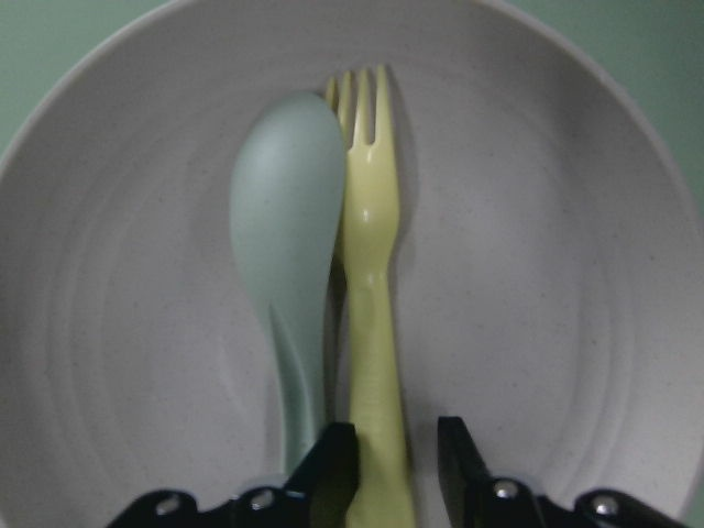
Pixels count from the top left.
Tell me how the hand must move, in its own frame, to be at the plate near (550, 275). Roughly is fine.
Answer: 5 cm right / 5 cm up / 1 cm forward
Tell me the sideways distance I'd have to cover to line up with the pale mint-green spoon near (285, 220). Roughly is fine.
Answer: 3 cm left
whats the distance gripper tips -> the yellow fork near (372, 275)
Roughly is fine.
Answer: approx. 6 cm
